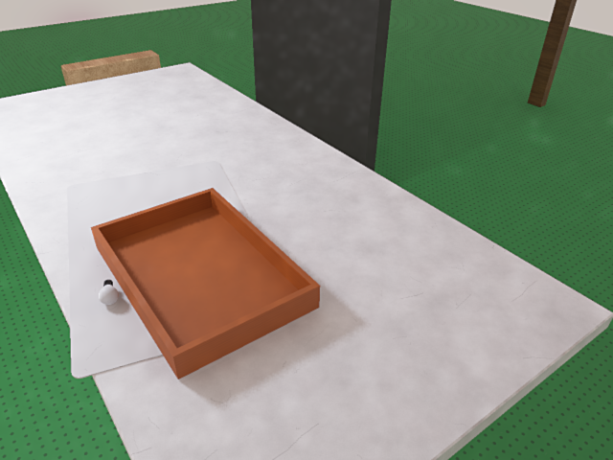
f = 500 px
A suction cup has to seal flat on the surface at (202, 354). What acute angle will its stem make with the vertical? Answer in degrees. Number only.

90

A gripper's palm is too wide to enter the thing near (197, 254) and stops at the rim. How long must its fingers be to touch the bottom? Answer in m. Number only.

0.031

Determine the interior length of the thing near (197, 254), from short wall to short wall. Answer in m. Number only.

0.279

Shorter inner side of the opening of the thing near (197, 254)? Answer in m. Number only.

0.182

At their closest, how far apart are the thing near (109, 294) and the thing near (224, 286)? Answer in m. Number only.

0.008

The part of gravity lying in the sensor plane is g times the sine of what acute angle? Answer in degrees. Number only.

54

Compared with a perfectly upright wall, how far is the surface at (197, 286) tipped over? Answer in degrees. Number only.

90

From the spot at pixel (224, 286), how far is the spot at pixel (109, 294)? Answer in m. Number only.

0.147

